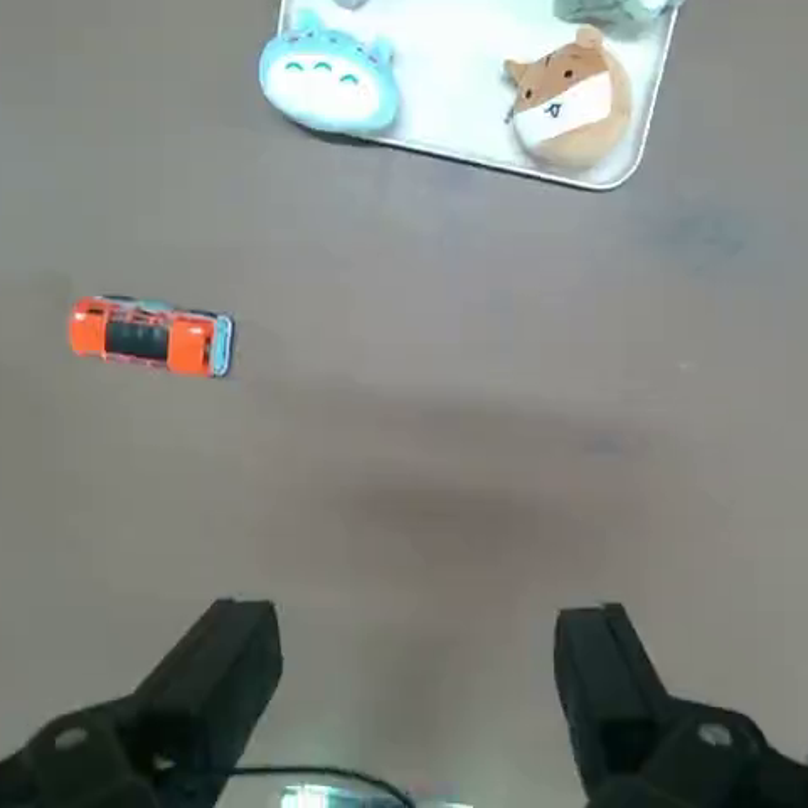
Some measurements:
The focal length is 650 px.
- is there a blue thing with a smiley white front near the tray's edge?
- yes, there's a light blue plush with a white front there.
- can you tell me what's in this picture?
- a robot gripper's two black fingers are over a brownish-grey surface with an orange toy vehicle and a white tray of plush toys.
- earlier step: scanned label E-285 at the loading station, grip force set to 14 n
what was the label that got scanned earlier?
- the scanned label was E-285.
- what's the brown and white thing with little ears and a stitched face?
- a round plush animal
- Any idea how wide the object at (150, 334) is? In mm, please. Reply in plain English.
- Side to side, the width of the object at (150, 334) is about 50 mm.
